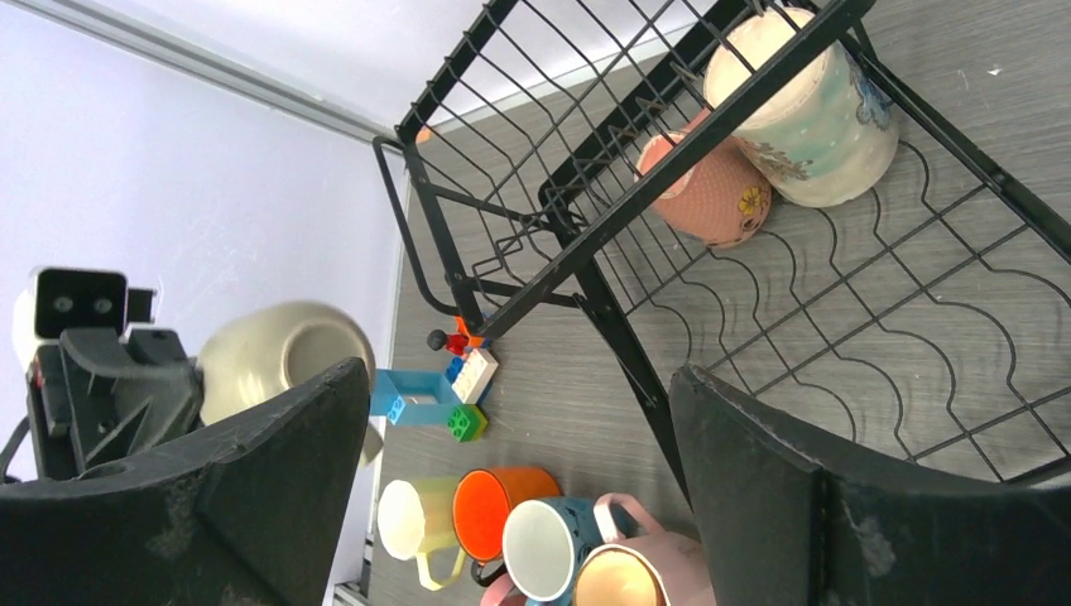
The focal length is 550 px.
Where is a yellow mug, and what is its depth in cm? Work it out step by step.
Position in the image: (414, 518)
Edges: (378, 538), (453, 532)
Apparent size = sqrt((453 - 378)^2 + (538 - 532)^2) = 75 px
Real size: about 8.6 cm
Depth = focal length * real size / apparent size = 550 * 8.6 / 75 = 63.1 cm
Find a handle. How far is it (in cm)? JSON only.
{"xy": [619, 499], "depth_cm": 44.9}
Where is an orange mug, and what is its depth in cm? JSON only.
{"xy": [496, 489], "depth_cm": 54.3}
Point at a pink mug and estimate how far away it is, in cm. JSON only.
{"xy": [644, 571], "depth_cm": 38.5}
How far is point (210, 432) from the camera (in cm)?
9.4
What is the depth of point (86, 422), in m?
0.26
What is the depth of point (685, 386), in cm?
13.5
